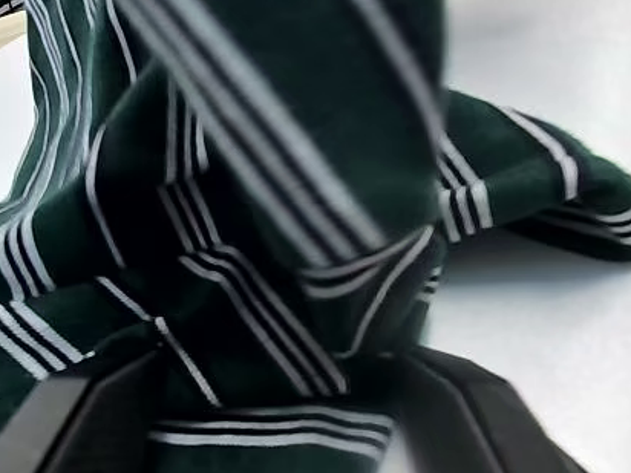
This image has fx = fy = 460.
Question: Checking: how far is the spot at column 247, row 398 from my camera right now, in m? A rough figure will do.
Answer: About 0.09 m

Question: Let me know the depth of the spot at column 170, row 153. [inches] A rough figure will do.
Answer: About 4 in

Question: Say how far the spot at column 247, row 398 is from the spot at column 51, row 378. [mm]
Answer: About 39 mm

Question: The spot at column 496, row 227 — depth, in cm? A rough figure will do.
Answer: About 13 cm

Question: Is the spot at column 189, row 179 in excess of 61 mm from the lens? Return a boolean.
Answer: True

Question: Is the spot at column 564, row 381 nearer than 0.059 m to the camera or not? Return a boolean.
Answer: False

